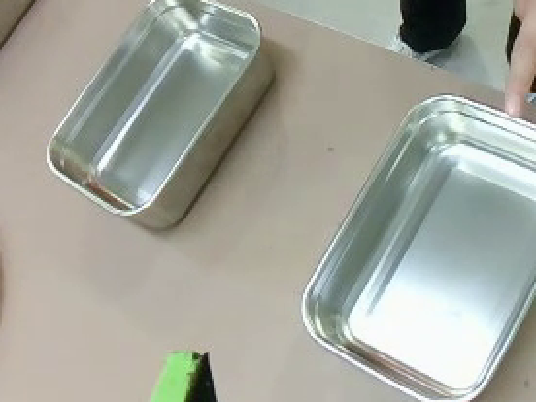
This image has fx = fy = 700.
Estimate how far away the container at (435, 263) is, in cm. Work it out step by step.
True size ~ 18.8 cm
Opposite edges: (375, 376), (514, 120)
Size in the image = sqrt((514 - 375)**2 + (376 - 120)**2) = 291 px
Distance = focal length * true size / size in the image = 700 * 18.8 / 291 = 45.2 cm
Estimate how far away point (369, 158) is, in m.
0.517
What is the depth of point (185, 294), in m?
0.507
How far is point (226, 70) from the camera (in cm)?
58.4
